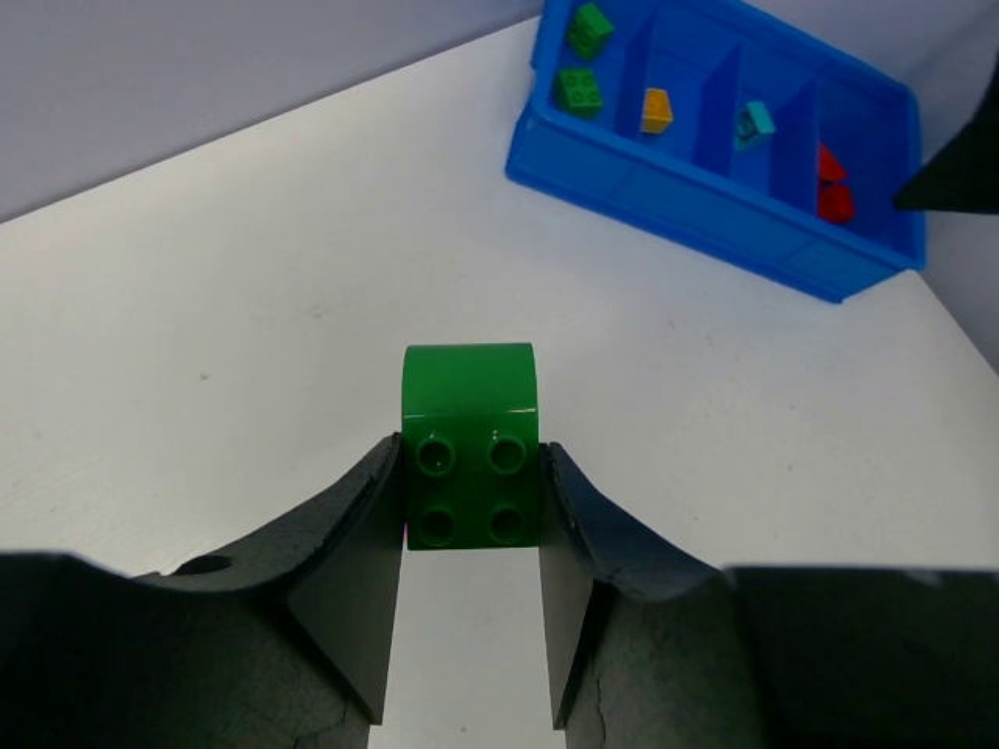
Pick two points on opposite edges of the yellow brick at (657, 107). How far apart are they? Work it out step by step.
Actual span ≈ 3.7 cm
Edge pixels: (657, 89), (657, 133)
Span in the image = 133 − 89 = 44 px
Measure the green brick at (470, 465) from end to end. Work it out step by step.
Actual span ≈ 4.8 cm
Edge pixels: (468, 345), (473, 547)
Span in the image = √((473 − 468)² + (547 − 345)²) = 202 px
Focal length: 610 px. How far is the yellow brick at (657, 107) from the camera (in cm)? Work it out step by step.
Distance from the camera = focal length × actual span ÷ span in the image = 610 × 3.7 ÷ 44 = 51.3 cm
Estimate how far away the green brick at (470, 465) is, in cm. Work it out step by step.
Distance from the camera = focal length × actual span ÷ span in the image = 610 × 4.8 ÷ 202 = 14.5 cm
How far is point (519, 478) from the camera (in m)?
0.141
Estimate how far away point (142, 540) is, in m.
0.345
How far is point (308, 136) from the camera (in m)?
0.447
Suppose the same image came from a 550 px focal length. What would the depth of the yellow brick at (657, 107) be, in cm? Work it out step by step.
Distance from the camera = focal length × actual span ÷ span in the image = 550 × 3.7 ÷ 44 = 46.2 cm
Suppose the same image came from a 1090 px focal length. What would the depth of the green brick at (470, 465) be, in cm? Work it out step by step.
Distance from the camera = focal length × actual span ÷ span in the image = 1090 × 4.8 ÷ 202 = 25.9 cm
